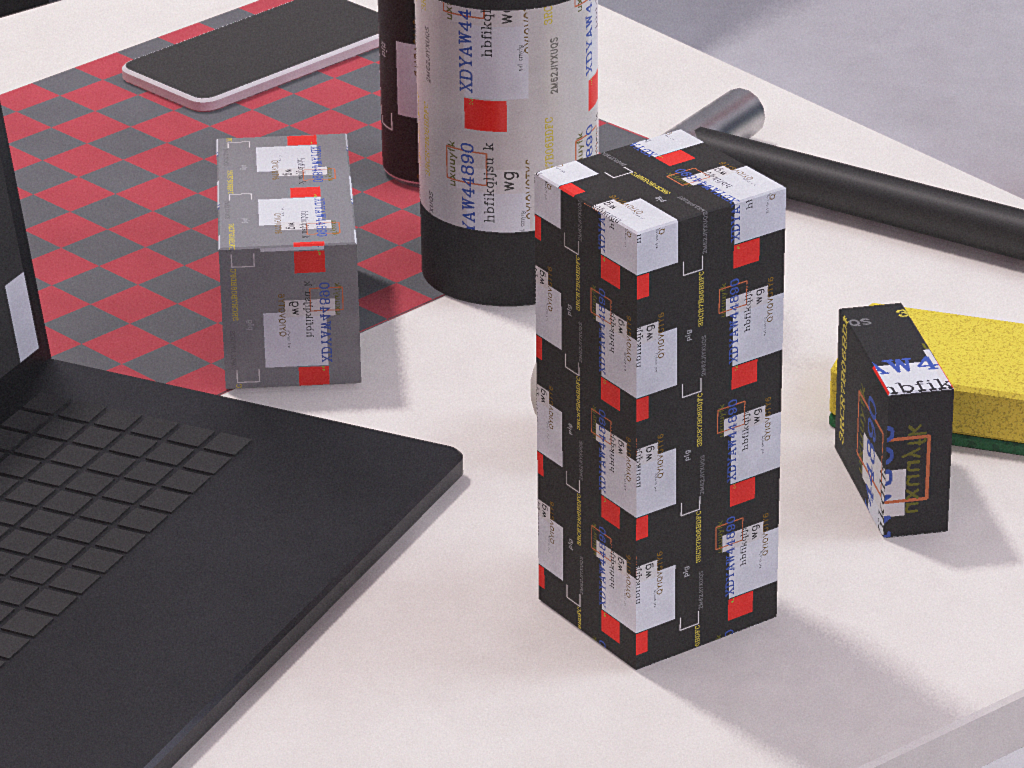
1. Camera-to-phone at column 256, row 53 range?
I'd estimate 2.20 m.
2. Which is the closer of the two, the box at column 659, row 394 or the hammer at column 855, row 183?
That's the box.
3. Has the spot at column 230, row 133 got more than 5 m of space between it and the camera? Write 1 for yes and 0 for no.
0
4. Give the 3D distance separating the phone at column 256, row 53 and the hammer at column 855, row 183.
Estimated: 0.38 m.
